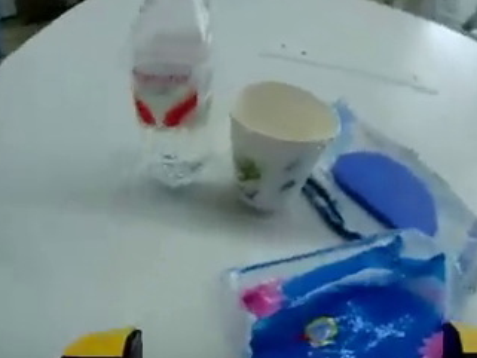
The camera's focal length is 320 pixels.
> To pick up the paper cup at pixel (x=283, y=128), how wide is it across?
~6.4 centimetres
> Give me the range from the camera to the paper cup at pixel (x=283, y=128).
~19.8 centimetres
